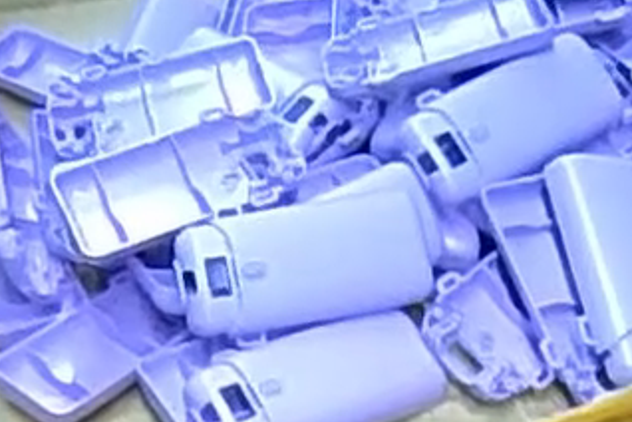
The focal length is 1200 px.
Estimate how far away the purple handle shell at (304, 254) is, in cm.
44.5
